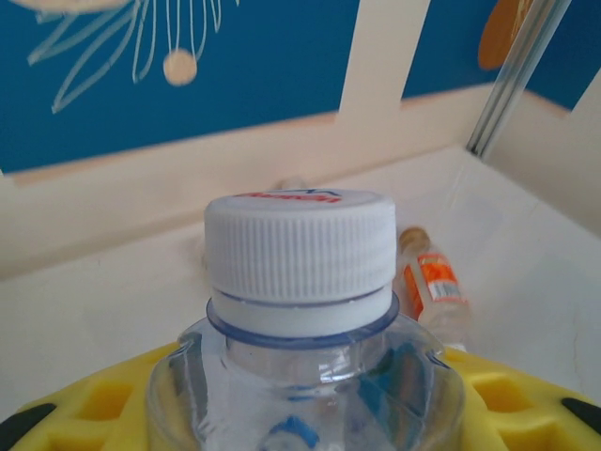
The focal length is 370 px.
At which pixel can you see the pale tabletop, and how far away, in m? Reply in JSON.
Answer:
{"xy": [112, 301], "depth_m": 0.421}

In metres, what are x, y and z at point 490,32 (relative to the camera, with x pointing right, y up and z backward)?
(0.317, 0.321, -0.610)

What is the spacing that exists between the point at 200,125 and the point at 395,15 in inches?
11.78

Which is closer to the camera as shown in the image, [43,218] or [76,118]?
[76,118]

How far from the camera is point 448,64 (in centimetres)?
60.5

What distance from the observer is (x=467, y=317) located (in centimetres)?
39.4

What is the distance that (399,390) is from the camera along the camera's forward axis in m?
0.067

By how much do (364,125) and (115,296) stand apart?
0.436 metres

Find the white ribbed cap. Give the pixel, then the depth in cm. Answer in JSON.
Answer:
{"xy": [299, 248], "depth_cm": 7.0}

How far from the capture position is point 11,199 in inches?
15.20

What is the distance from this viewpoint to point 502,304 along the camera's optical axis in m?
0.477

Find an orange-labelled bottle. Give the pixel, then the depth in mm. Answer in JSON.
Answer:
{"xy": [434, 287], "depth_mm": 404}

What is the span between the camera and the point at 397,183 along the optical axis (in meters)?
0.651

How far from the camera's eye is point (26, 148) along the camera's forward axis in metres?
0.364

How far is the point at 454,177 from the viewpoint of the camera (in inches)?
27.03

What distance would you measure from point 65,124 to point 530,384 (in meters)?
0.430

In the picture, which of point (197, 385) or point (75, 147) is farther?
point (75, 147)

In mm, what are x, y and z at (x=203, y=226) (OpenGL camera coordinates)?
(-138, -3, -522)

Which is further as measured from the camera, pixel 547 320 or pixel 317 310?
pixel 547 320

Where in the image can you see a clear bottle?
[300, 384]

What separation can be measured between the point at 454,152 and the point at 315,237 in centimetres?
76.3
